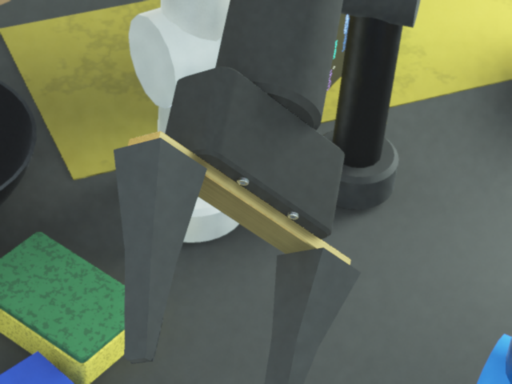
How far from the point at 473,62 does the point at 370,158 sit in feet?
0.72

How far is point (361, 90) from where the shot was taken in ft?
3.61

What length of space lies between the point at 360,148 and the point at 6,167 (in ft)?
0.90

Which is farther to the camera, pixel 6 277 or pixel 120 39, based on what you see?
pixel 120 39

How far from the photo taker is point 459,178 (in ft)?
3.96

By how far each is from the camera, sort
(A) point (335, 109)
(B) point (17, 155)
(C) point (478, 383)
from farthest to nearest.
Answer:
(A) point (335, 109) → (B) point (17, 155) → (C) point (478, 383)

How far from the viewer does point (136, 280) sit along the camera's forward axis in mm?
581

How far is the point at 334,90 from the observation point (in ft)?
4.19

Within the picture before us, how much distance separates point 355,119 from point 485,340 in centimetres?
19.3

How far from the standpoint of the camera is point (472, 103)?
127.9cm

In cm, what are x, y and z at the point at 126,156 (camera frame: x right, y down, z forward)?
(-5.3, -1.4, 59.6)

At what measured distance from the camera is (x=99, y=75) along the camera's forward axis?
4.162 ft

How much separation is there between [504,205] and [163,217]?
25.41 inches

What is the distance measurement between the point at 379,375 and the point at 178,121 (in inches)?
18.35

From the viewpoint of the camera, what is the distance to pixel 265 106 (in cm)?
63.2

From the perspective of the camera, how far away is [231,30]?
2.159 feet

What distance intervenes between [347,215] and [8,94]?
0.28m

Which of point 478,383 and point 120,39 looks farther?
point 120,39

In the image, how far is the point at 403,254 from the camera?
3.725 feet

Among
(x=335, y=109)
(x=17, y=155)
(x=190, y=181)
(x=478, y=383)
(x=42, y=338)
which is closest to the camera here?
(x=190, y=181)

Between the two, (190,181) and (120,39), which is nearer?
(190,181)

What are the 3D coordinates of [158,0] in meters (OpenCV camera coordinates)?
(-0.090, -0.176, 1.356)

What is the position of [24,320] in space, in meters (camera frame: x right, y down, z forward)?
(-0.160, 0.089, 1.015)
